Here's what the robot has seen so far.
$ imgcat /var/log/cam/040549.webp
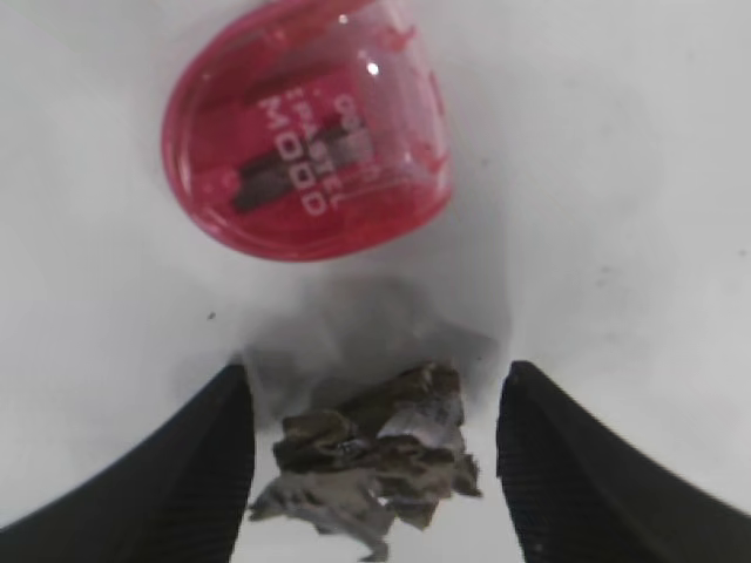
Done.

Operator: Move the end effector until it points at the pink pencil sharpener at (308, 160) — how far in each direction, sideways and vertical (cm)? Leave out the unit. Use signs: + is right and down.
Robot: -0.9, -5.2
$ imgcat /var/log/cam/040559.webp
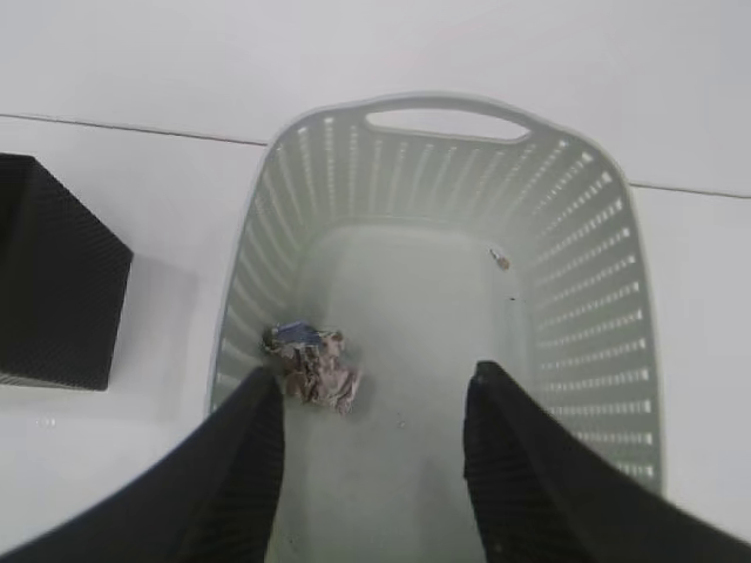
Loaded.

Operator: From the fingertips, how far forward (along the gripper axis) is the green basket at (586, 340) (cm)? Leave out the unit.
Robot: 11.5
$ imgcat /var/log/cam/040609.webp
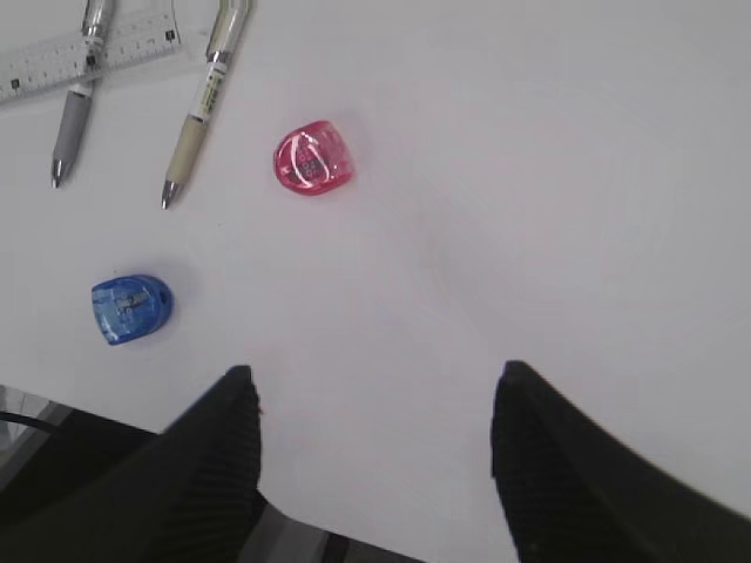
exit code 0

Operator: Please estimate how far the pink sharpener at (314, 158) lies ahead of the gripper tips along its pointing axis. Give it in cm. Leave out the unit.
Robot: 21.3
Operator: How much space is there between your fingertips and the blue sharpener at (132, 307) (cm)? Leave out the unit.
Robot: 24.6
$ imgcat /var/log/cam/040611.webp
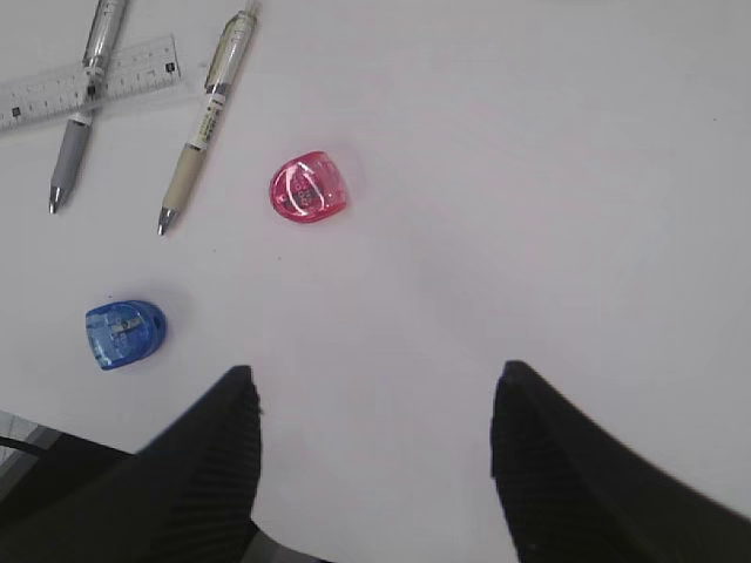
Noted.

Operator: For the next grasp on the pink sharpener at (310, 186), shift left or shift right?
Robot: left
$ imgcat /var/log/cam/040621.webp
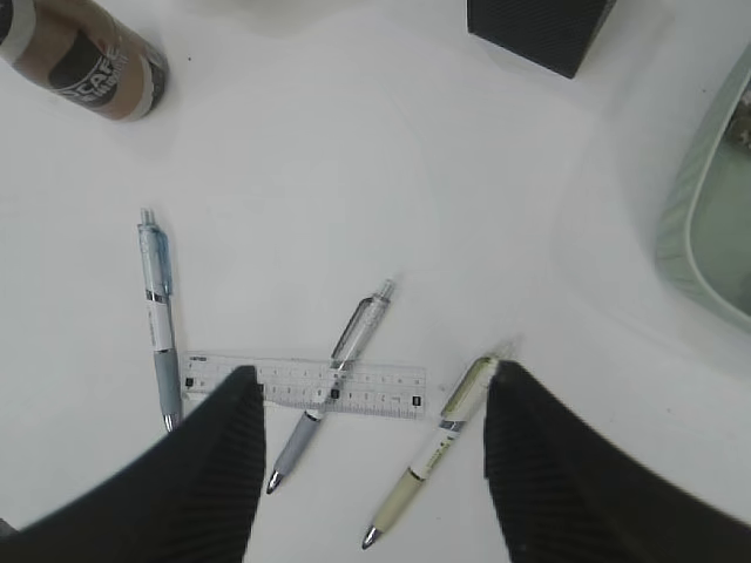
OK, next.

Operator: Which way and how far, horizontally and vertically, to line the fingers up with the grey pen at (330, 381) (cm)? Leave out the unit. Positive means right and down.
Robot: -2.2, 13.8
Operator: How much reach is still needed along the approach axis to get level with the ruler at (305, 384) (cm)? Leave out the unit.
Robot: 19.0
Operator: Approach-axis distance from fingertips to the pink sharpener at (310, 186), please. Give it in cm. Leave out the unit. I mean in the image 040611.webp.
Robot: 21.3
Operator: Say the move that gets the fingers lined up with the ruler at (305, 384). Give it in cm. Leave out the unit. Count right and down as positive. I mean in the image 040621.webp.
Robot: -3.7, 14.1
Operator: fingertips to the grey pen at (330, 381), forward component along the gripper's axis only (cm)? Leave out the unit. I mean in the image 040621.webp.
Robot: 18.6
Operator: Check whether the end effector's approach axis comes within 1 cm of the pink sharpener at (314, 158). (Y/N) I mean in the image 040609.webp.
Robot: N
